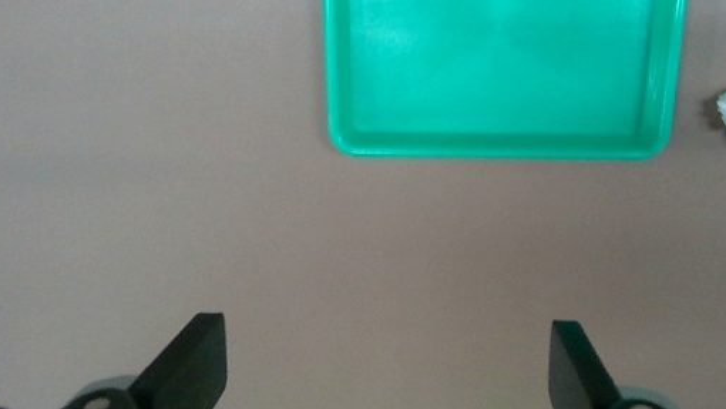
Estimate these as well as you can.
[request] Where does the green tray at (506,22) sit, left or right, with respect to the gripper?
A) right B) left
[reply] A
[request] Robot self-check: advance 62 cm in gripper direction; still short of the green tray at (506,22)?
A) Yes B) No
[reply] B
